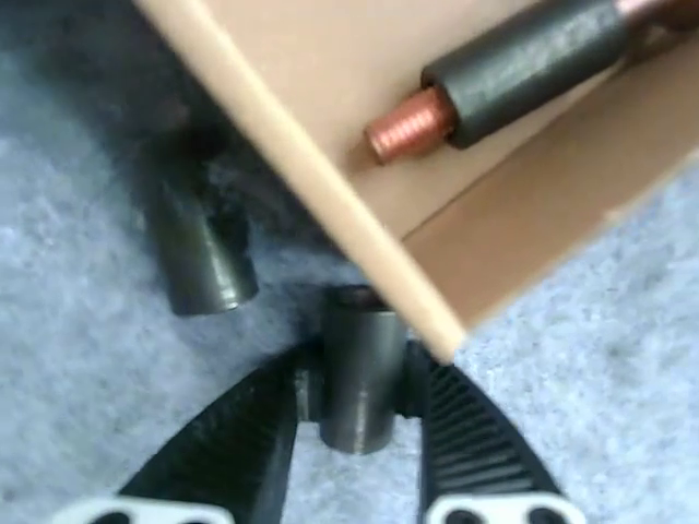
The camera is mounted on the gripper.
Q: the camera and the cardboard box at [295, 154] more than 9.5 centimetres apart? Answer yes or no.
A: No.
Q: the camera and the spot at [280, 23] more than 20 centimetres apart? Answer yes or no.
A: No.
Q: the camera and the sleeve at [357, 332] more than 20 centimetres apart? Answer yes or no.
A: No.
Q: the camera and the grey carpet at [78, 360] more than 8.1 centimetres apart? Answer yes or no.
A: Yes.
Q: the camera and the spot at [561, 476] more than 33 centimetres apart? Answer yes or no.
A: No.
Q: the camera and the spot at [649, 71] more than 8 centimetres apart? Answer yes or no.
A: Yes.
